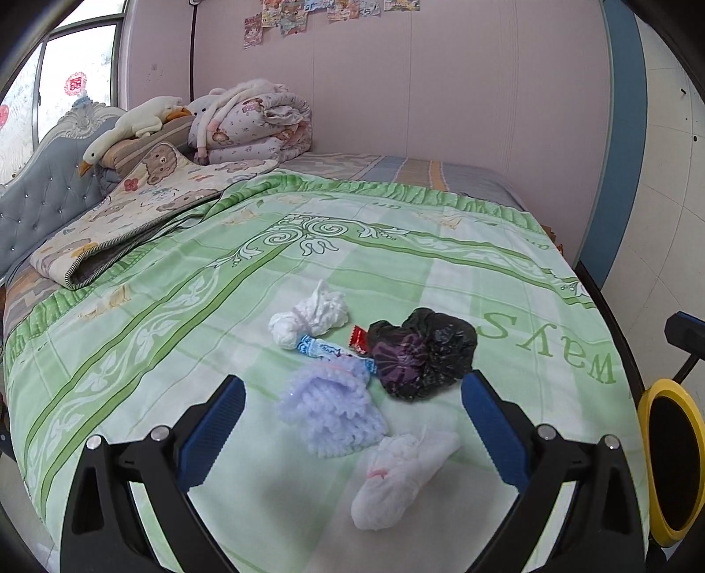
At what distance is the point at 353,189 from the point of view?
2.436 ft

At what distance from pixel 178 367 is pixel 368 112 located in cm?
162.5

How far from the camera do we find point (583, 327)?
0.936 ft

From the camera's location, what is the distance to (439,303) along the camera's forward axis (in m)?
0.309

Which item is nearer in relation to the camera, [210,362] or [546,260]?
[210,362]

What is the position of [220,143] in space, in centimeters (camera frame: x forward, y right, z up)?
(111.1, -68.6, 81.4)

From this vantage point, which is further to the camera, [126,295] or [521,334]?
[126,295]

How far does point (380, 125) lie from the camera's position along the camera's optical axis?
4.416 feet

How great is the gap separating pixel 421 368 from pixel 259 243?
14.43 inches

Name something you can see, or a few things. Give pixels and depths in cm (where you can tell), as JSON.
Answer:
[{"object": "goose plush", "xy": [128, 128]}, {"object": "black plastic bag", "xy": [423, 352], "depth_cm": 19.2}, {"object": "white tissue wad", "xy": [308, 317], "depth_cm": 25.0}, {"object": "red wrapper", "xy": [360, 340]}, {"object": "blue-and-white wrapper", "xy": [324, 350], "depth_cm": 23.0}, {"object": "green blanket", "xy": [176, 335], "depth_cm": 26.1}]

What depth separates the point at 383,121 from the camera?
1.325 meters

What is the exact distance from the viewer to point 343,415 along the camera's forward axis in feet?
0.501

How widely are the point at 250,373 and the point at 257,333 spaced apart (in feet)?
0.178

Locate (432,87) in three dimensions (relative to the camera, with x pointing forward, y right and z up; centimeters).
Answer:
(110.1, 43.8, 116.7)

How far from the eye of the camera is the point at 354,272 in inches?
14.45

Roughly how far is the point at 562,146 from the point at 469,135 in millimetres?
566

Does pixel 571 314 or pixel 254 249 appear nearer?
pixel 571 314

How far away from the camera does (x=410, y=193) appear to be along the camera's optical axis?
70.8cm
